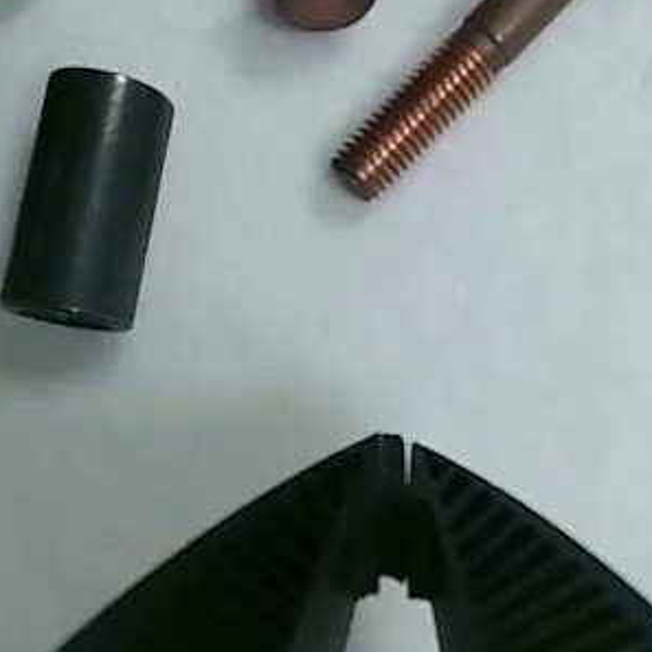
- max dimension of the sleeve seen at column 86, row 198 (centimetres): 3.4
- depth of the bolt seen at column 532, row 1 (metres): 0.142
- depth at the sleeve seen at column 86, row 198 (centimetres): 13.2
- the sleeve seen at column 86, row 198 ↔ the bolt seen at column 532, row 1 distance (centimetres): 6.8
